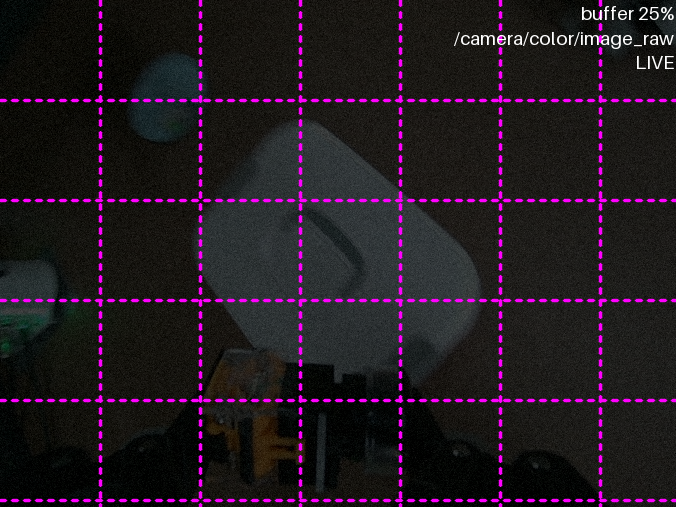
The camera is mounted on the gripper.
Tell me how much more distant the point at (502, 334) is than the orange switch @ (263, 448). Approximately 38.7 centimeters
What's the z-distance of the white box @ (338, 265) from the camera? Approximately 44.6 centimeters
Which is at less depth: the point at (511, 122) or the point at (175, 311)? The point at (511, 122)
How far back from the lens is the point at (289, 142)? Approximately 50.4 centimeters
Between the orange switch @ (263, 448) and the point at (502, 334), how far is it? Approximately 44.9 centimeters
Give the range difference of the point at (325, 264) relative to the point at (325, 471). Approximately 32.9 centimeters
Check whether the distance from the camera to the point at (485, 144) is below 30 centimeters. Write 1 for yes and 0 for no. 0
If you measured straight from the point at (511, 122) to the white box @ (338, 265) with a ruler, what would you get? Approximately 32.3 centimeters
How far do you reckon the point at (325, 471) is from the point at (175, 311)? Approximately 66.6 centimeters
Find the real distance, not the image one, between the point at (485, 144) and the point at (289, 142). Approximately 26.9 centimeters
